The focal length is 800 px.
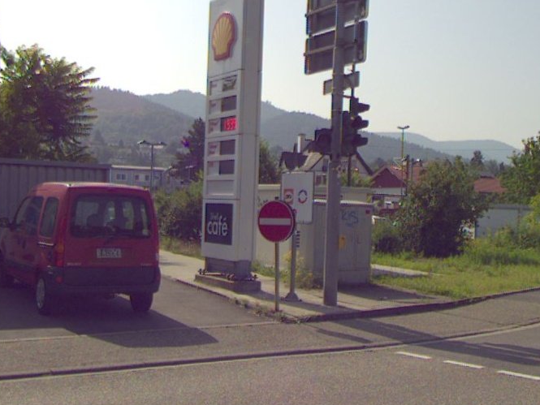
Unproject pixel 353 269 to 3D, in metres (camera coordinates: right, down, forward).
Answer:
(1.58, 1.22, 15.29)

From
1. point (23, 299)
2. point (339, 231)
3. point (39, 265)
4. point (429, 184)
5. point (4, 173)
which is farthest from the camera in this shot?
point (429, 184)

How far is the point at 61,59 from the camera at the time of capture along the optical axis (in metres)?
21.6

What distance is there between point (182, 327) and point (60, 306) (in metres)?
2.23

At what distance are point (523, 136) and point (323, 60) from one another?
48.5 m

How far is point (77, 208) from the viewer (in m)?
10.6

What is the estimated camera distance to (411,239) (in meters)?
24.3

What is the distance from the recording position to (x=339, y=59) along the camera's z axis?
12609 millimetres

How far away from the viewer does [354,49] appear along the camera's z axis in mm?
12408

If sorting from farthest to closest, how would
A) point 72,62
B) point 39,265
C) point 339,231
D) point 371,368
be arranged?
point 72,62
point 339,231
point 39,265
point 371,368

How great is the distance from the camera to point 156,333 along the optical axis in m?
9.64

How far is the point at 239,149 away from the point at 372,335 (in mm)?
4551

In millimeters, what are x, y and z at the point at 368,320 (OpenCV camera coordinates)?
(1380, 1612, 11390)

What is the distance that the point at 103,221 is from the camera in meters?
10.6

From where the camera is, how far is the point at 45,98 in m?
22.1

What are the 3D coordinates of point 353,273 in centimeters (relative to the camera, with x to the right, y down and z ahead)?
(157, 131, 1525)

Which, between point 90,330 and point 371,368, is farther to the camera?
point 90,330

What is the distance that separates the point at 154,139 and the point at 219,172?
82.3 ft

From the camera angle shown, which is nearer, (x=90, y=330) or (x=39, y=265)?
(x=90, y=330)

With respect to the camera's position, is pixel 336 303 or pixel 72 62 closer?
pixel 336 303

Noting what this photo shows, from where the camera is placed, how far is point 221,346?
29.8ft

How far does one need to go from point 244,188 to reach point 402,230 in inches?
469

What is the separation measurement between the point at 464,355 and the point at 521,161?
51000mm
